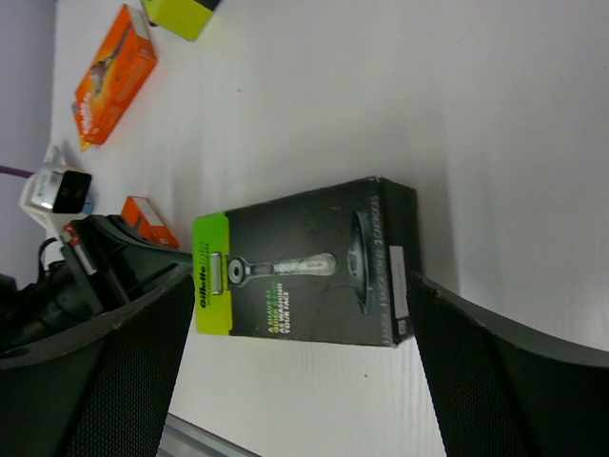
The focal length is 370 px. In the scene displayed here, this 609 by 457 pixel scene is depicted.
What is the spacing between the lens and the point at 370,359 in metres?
0.266

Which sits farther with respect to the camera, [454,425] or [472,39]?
[472,39]

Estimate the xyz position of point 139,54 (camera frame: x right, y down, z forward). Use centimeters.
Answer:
(-20.3, -21.7, 45.7)

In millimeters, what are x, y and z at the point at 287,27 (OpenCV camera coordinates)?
(-14, -182, 333)

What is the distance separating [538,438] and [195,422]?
0.393 m

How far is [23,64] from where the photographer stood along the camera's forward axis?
2.367 ft

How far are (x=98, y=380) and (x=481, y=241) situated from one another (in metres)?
0.212

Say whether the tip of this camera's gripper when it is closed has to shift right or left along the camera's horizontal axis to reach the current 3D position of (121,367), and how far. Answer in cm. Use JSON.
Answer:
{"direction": "left", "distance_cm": 4.2}

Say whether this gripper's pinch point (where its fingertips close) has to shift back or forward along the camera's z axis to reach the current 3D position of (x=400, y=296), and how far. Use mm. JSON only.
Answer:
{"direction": "forward", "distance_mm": 60}

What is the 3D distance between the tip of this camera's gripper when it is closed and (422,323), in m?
0.049

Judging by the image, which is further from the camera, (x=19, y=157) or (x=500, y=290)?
(x=19, y=157)

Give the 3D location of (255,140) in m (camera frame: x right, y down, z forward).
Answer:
(-0.045, -0.084, 0.352)

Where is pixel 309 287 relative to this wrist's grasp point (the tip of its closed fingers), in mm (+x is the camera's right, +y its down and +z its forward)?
(6, 16, 86)

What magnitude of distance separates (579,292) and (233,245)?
0.218 meters

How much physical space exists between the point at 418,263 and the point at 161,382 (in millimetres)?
173

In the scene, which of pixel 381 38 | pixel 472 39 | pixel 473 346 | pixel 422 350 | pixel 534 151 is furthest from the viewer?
pixel 381 38

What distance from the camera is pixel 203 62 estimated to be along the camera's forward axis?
41.1cm

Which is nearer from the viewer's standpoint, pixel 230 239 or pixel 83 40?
pixel 230 239

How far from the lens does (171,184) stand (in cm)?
43.8

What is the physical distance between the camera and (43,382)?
0.063 metres

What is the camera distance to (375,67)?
27.5 cm

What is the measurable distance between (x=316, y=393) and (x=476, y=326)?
0.232 metres

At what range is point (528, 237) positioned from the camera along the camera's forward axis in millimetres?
209

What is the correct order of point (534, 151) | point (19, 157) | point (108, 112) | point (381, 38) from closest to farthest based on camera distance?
point (534, 151)
point (381, 38)
point (108, 112)
point (19, 157)

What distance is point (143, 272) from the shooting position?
1.086 feet

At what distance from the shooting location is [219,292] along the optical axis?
0.290m

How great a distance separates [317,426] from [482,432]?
233 millimetres
